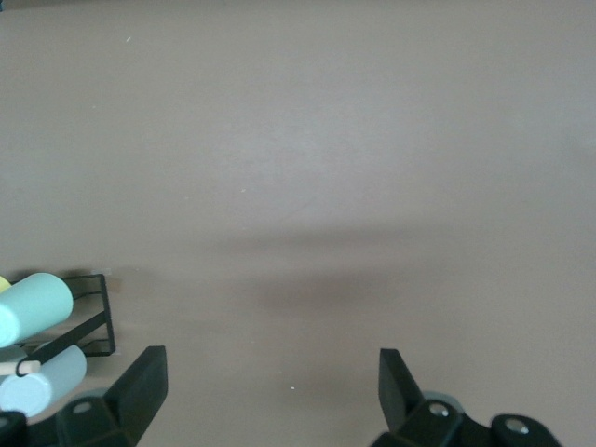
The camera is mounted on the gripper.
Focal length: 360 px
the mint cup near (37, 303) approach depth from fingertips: 27 centimeters
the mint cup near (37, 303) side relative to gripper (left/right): Left
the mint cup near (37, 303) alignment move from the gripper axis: 31 centimeters to the left and 7 centimeters down
